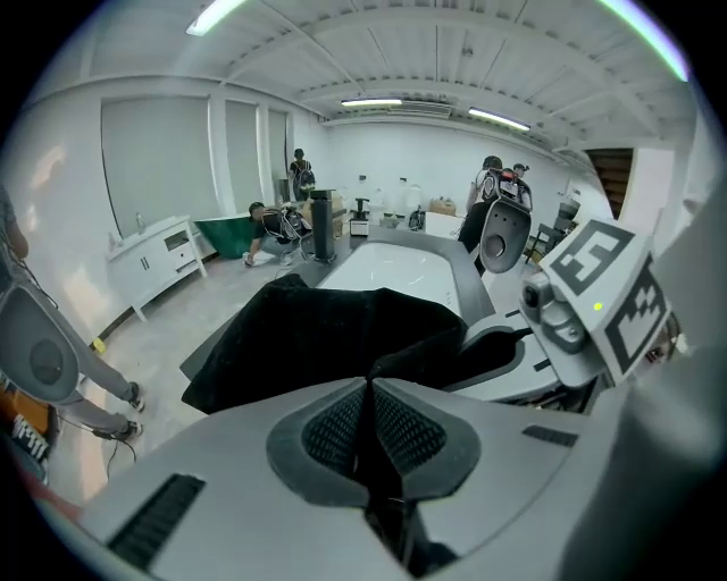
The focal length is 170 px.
i need the depth for the spot at pixel <365, 146>
Measure in m.
Answer:
3.49 metres
depth of the spot at pixel <239, 269>
Measure in m.
Answer:
1.87 metres
how about the spot at pixel <295, 145>, is it farther than 7 metres from the camera
Answer:
no
The spot at pixel <401, 175> — depth, in m?
Answer:
3.68 metres
i need the depth for the spot at pixel <318, 166>
Measure in m.
Answer:
3.68 metres
From this vantage point, how far off is the spot at pixel <435, 202>, in m?
Answer:
3.42 metres
Depth estimate for the spot at pixel <508, 283>, please. Measure in m.
Answer:
1.97 metres
